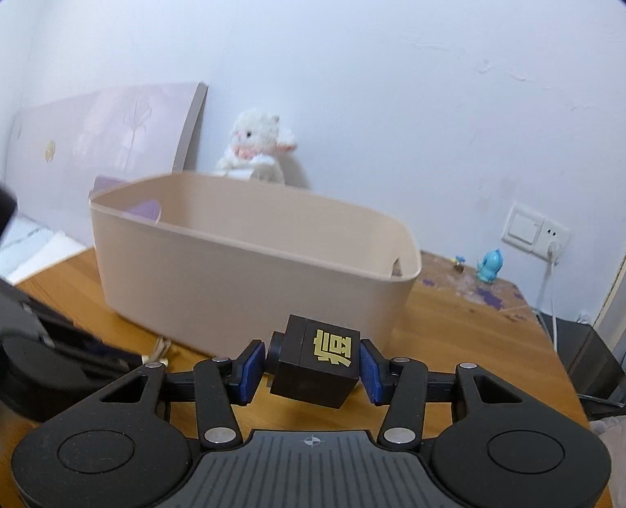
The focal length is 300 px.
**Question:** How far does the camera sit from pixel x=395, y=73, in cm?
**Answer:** 54.6 centimetres

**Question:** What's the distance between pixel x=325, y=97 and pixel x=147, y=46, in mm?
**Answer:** 617 millimetres

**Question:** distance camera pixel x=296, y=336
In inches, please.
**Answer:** 5.1 inches

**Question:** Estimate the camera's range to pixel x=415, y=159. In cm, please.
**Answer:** 59.3 centimetres

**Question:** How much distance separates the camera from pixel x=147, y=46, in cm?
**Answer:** 67.2 centimetres

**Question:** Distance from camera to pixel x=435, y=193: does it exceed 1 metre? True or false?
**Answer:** False

